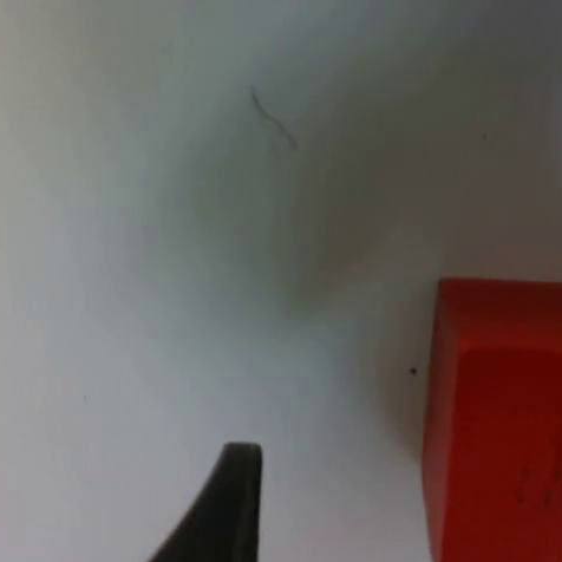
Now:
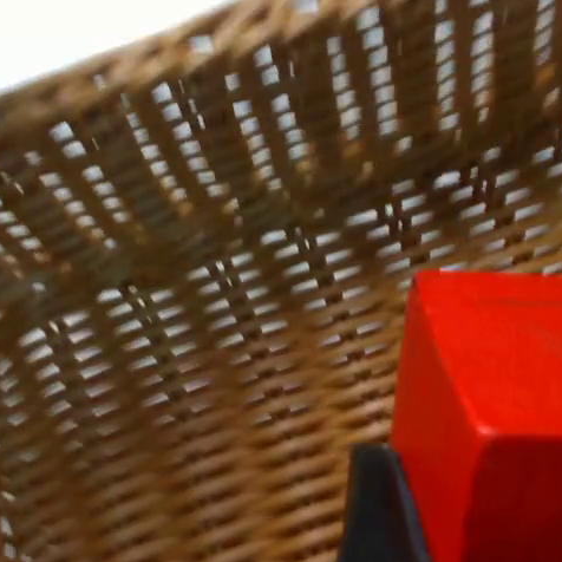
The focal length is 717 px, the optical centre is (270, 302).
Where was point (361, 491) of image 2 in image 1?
on the gripper
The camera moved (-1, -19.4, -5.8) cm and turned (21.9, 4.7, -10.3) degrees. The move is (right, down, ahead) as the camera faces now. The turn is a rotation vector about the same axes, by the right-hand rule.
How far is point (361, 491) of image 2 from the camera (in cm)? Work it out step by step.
Match in image 1: it moves with the camera, so can't triangulate
Estimated depth ≈ 9.9 cm
